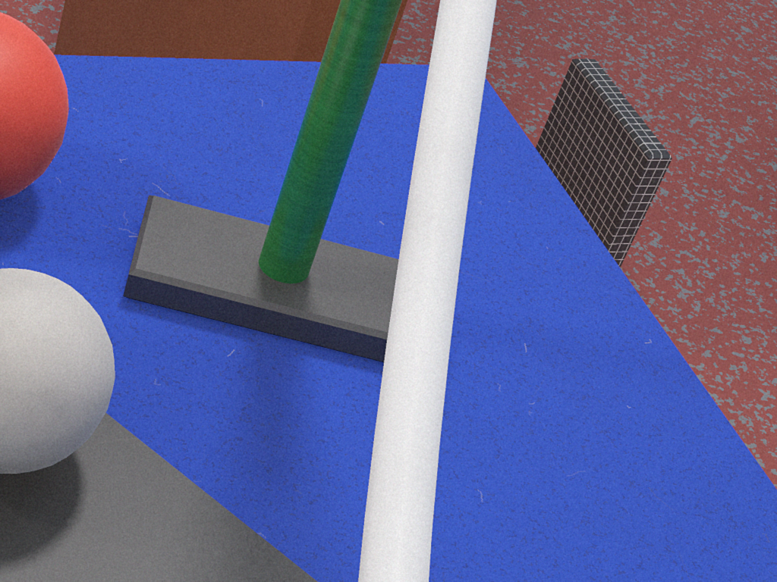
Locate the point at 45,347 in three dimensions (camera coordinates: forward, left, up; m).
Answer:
(0.551, 0.106, -0.018)

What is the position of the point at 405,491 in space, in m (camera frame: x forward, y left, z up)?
(0.323, -0.003, -0.036)

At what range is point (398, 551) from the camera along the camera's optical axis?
31.4 cm

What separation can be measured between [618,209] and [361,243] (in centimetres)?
135.3

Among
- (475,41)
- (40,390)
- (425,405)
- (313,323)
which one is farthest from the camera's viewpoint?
(313,323)

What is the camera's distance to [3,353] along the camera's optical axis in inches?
21.51

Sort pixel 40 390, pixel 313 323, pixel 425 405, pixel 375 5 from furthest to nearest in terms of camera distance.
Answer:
pixel 313 323 > pixel 375 5 > pixel 40 390 > pixel 425 405

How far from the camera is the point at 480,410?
686 mm

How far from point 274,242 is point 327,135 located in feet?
0.18

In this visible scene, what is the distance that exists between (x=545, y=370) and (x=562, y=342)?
23 mm

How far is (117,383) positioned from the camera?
639 mm

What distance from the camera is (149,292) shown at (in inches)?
26.47

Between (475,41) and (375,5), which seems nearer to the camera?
(475,41)

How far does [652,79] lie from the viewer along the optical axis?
284.2 centimetres

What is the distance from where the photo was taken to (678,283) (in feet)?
7.91

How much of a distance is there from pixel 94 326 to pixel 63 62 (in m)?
0.25

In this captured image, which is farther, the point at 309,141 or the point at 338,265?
the point at 338,265

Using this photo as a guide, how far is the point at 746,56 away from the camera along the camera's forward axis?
3002mm

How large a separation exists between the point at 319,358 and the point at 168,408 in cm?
7.1

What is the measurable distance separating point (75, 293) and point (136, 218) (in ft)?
0.47

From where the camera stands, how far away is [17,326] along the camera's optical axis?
1.805 feet

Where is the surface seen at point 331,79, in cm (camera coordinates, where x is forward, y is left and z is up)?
(63.3, 2.0, 7.5)
